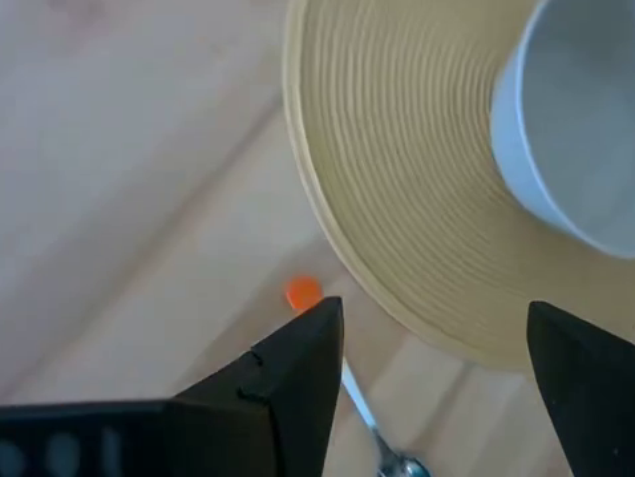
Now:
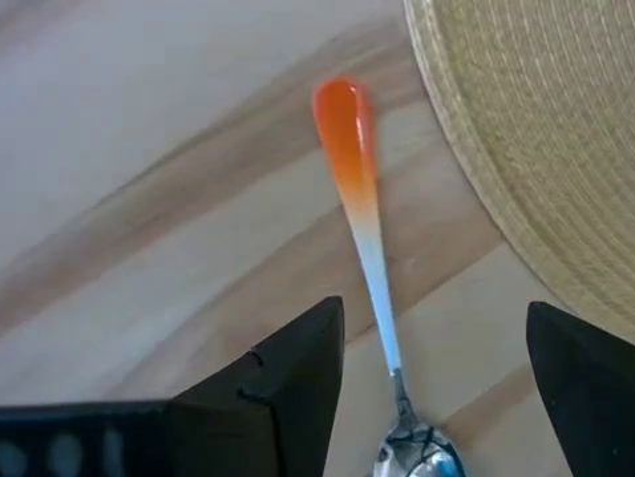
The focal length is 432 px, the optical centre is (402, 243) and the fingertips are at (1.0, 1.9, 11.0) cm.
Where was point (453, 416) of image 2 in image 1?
[413, 441]
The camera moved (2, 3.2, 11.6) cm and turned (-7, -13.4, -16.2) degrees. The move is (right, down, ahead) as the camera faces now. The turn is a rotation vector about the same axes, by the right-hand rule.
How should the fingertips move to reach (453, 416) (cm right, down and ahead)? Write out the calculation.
Same point in image 1: (413, 441)
Lens distortion: small
Without the rotation = (413, 441) rotated by (7, 13.4, 16.2) degrees = (465, 393)
Shift in y = 393 − 416 = -23 px
Pixels from centre = 393 − 243 = 150 px
Depth = (focal length × move down − pixels from centre × move ahead) / shift = (432 × 3.2 − 150 × 11.6) / (-23) = (1382.4 − 1740) / (-23) = -357.6 / (-23) = 15.5 cm
Right of the camera = (x − centre x) × depth / focal length = (453 − 402) × 15.5 / 432 = 1.8 cm
Down from the camera = (y − centre y) × depth / focal length = (416 − 243) × 15.5 / 432 = 6.2 cm
From the fingertips = (right, down, depth) − fingertips = (1.8, 6.2, 15.5) − (1.0, 1.9, 11.0) = (0.8, 4.3, 4.5) cm
Between the fingers? no
